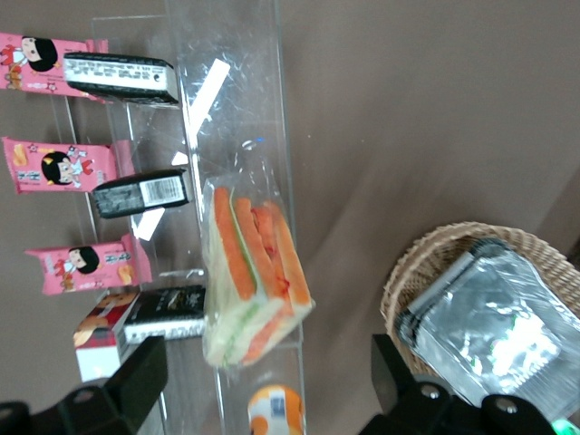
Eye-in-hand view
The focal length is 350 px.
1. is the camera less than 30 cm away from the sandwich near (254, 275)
yes
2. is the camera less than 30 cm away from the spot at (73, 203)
no
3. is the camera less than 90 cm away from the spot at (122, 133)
yes
